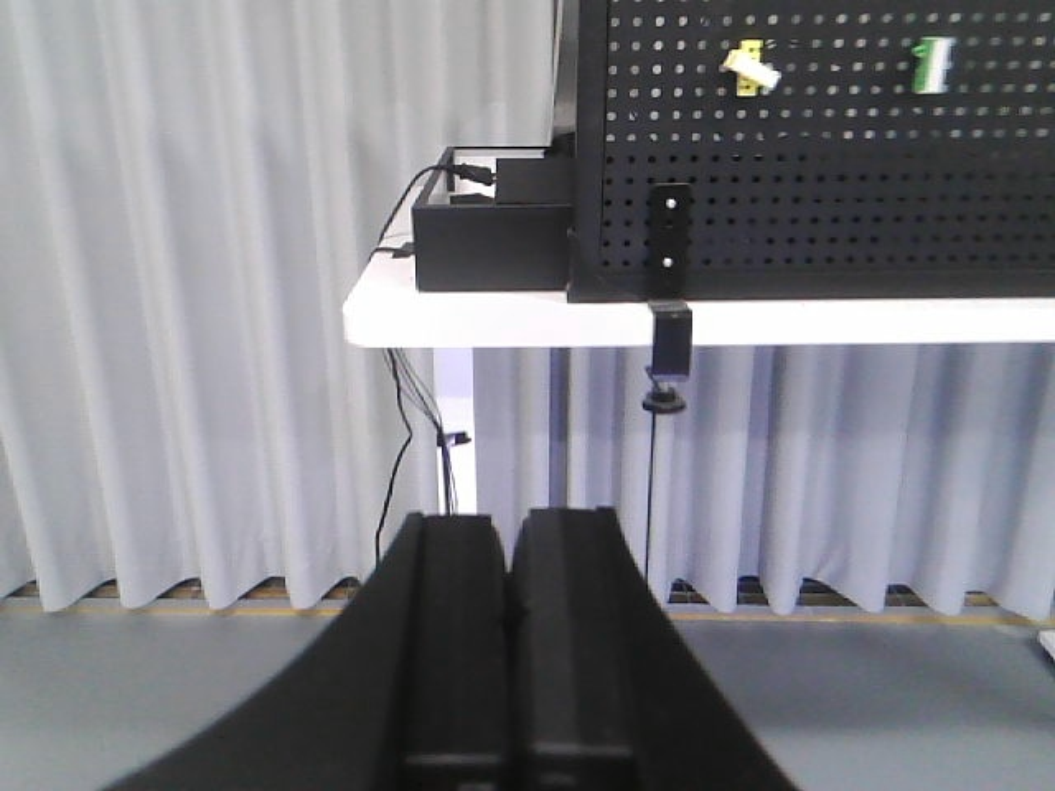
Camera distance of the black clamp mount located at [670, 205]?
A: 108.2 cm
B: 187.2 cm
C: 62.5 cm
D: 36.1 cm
C
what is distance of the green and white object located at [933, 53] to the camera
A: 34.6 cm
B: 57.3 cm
B
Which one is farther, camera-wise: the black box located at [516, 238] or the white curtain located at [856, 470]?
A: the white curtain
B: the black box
A
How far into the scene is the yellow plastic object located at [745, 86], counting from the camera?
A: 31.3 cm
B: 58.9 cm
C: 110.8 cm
B
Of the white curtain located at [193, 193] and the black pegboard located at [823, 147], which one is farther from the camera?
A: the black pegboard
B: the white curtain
B
